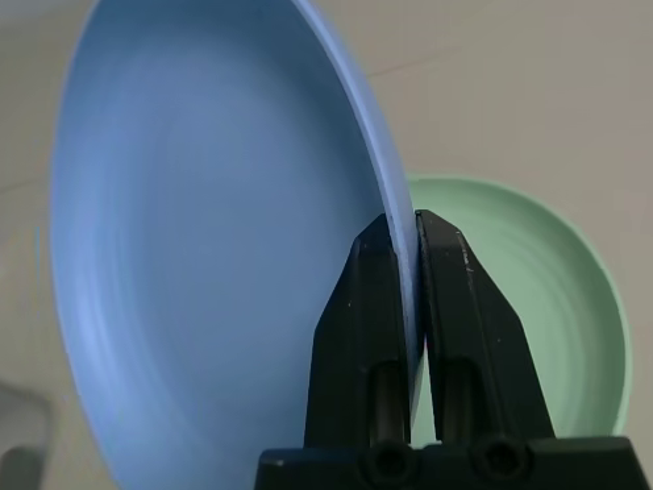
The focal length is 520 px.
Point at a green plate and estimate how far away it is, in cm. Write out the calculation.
Pixel: (553, 278)
Opposite edges: (474, 180), (624, 421)
Size in pixels = sqrt((624 - 474)^2 + (421 - 180)^2) = 284 px
Actual size: about 12.8 cm
Depth = focal length * actual size / size in pixels = 520 * 12.8 / 284 = 23.4 cm
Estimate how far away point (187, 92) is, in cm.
18.6
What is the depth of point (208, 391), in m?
0.184
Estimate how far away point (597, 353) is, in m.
0.207
